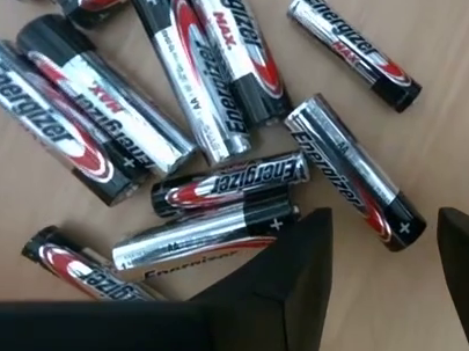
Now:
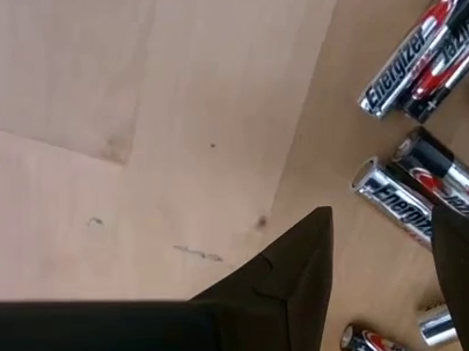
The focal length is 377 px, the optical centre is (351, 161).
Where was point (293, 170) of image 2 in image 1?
out of view
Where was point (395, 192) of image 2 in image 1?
[5, 73]
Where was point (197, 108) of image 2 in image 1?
out of view
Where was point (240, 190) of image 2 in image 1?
out of view
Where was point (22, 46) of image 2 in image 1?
out of view
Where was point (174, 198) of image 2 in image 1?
out of view
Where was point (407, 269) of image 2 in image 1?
[59, 204]
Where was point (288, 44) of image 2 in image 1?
out of view
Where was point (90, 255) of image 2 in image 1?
out of view
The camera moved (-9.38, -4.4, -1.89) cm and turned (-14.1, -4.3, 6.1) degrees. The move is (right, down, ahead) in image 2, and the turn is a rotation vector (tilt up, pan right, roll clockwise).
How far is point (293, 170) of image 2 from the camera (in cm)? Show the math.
Same point in image 1: out of view, so can't triangulate
Estimated depth ~ 11.8 cm
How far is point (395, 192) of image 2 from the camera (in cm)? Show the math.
Same point in image 1: (5, 73)
Lens distortion: too large to triangulate
Estimated depth ~ 10.9 cm
